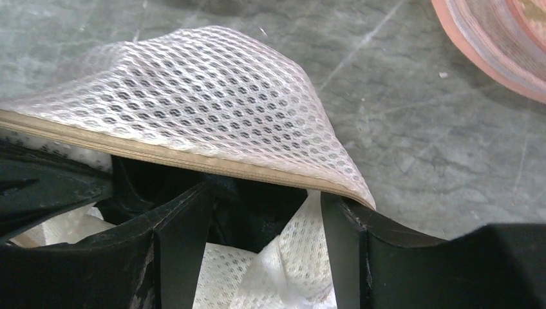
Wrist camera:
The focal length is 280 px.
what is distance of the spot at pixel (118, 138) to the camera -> The camera is 9.0 cm from the spot at pixel (118, 138).
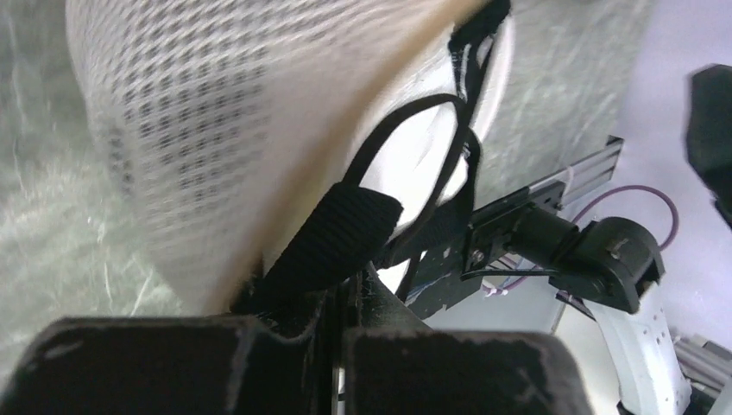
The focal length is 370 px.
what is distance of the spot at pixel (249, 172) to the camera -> The camera is 8.5 cm from the spot at pixel (249, 172).
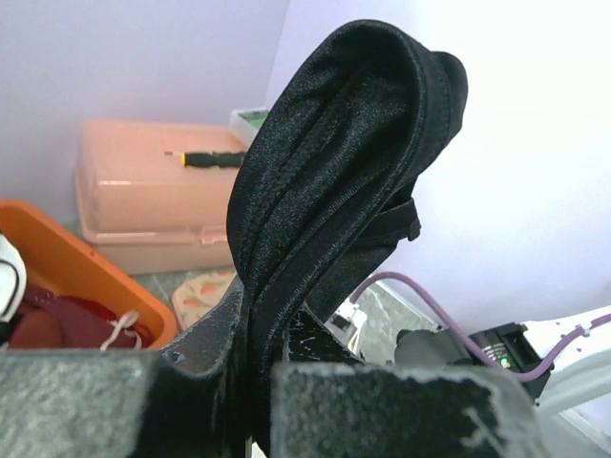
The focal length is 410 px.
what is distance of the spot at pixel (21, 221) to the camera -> The camera is 61.5 cm from the spot at pixel (21, 221).
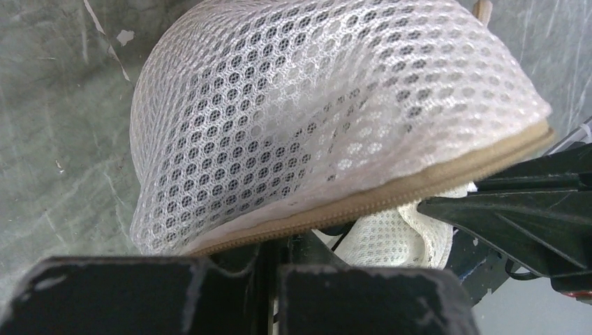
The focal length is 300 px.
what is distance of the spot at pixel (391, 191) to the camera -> The camera is 6.6 cm from the spot at pixel (391, 191).
